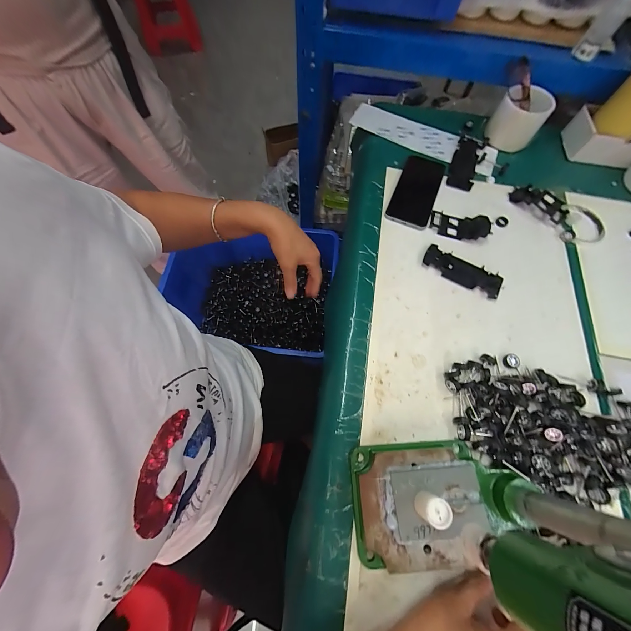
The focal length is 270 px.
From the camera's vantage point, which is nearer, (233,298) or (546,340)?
(546,340)

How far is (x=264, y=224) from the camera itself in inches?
14.37

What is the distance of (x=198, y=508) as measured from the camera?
346mm

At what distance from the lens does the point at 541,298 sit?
42.2cm

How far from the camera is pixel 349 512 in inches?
12.27

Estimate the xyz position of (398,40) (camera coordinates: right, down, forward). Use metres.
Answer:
(0.153, -0.504, 0.492)

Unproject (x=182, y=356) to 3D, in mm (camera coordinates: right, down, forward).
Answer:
(-128, 40, 260)

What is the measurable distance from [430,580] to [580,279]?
0.494 meters

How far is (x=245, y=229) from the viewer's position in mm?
380

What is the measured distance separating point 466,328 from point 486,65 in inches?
21.17

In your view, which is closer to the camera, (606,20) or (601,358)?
(601,358)

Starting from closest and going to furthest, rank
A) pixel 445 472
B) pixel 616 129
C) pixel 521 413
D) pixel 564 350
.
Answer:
pixel 445 472 → pixel 521 413 → pixel 564 350 → pixel 616 129

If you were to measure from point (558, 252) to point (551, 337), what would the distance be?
0.166 meters

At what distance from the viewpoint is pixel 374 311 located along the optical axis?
1.319ft

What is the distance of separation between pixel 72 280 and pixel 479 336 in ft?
1.528

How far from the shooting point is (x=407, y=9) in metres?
0.473

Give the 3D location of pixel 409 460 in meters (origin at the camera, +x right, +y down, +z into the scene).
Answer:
(0.108, 0.165, 0.306)

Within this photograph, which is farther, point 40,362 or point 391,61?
point 391,61

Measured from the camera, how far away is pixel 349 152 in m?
0.805

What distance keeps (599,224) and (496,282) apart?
247 millimetres

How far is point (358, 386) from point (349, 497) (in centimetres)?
12.9

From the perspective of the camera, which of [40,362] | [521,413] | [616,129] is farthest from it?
[616,129]

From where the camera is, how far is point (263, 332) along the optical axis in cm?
103.7
